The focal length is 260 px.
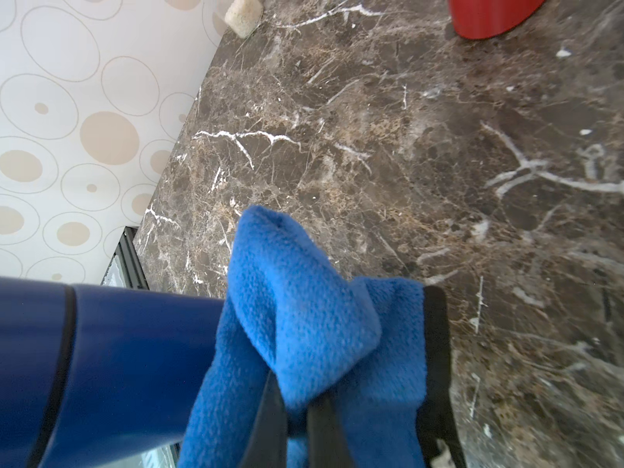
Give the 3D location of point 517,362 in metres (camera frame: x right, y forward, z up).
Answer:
(0.123, 0.165, -0.072)

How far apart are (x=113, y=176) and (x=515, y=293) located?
72.3cm

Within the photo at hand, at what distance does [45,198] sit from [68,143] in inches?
4.70

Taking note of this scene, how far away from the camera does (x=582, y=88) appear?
6.91 inches

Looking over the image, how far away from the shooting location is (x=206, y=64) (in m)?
0.59

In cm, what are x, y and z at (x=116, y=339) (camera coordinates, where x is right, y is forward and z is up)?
(-7.8, 10.0, -3.9)

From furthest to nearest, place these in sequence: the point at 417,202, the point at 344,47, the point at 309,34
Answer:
the point at 309,34, the point at 344,47, the point at 417,202

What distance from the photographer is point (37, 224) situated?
51.9 centimetres

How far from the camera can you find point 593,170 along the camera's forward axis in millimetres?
164

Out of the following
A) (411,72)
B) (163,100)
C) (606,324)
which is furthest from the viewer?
(163,100)

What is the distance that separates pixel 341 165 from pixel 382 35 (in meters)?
0.14

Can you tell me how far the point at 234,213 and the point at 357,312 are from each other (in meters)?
0.33

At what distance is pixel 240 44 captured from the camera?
18.73 inches

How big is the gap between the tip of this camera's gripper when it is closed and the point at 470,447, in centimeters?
14.6

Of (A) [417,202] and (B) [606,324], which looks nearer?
(B) [606,324]

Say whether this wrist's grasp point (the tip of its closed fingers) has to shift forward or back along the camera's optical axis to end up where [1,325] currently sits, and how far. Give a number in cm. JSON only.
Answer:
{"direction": "back", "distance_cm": 1.8}

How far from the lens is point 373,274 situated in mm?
230

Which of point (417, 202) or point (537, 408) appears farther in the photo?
point (417, 202)

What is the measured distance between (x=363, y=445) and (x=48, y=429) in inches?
4.02

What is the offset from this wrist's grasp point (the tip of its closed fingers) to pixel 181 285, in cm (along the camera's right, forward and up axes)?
(-20.7, 31.8, -2.8)

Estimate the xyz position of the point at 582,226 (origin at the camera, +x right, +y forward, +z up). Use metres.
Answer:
(0.157, 0.162, 0.004)

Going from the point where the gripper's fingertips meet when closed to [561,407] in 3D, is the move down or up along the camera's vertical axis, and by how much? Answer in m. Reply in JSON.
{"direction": "down", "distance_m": 0.038}

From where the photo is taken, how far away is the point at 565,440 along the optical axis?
148 millimetres

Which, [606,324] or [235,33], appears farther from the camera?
[235,33]

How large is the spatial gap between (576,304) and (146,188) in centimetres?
74.5

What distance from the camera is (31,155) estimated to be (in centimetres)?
47.0

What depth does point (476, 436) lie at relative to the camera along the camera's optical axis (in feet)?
0.55
